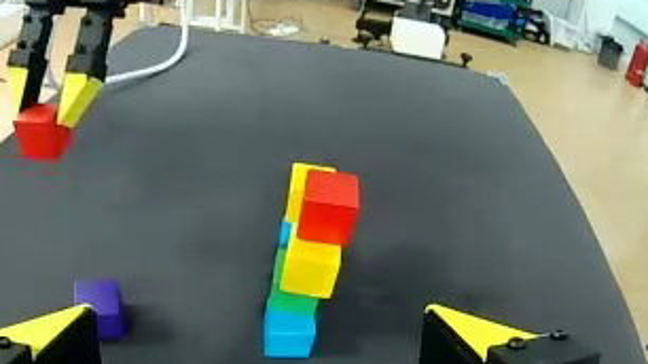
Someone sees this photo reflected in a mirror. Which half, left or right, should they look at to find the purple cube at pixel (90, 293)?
right
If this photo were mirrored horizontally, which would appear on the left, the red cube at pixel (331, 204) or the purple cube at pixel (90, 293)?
the red cube
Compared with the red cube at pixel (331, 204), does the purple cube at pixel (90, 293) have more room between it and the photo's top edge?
yes
